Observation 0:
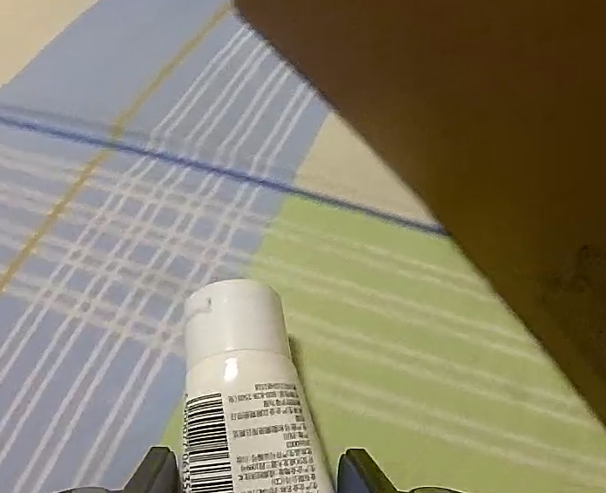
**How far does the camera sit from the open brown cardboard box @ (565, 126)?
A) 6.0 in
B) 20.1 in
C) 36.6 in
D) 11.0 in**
A

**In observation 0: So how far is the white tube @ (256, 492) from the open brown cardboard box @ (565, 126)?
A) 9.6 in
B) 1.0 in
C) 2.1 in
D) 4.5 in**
D

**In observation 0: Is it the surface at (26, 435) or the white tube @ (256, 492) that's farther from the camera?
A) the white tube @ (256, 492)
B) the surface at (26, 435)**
B

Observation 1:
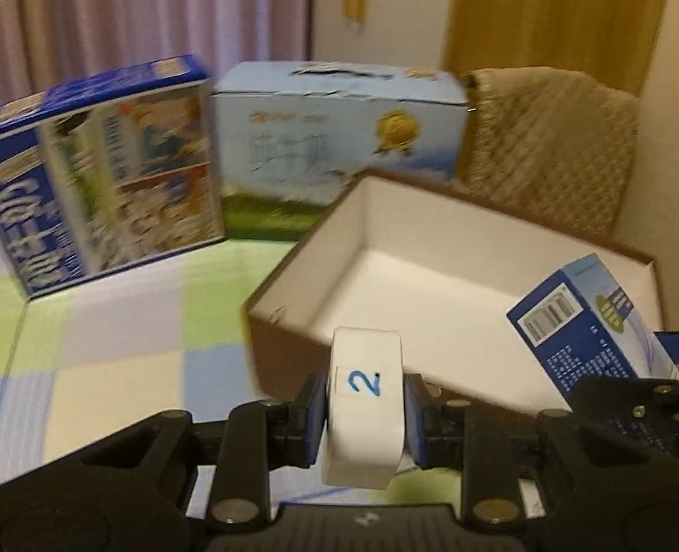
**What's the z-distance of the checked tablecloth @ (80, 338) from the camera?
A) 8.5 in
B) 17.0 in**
B

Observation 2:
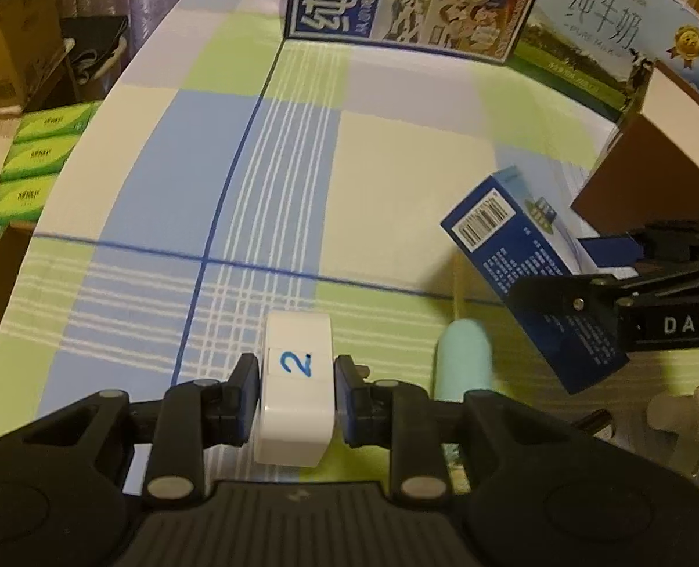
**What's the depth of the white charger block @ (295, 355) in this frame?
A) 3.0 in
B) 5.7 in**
B

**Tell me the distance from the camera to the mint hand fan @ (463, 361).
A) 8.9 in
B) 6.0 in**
A

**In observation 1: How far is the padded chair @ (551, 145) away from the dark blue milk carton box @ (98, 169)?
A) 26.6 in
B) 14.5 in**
A

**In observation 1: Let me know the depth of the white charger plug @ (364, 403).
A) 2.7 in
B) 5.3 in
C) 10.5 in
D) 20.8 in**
B

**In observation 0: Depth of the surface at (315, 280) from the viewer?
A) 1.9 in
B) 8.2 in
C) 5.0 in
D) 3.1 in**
B

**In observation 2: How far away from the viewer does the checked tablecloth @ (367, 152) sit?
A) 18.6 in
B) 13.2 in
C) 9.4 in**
B

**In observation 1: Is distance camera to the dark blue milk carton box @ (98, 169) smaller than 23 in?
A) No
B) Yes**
B

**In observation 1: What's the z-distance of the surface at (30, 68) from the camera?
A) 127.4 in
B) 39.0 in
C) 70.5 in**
B

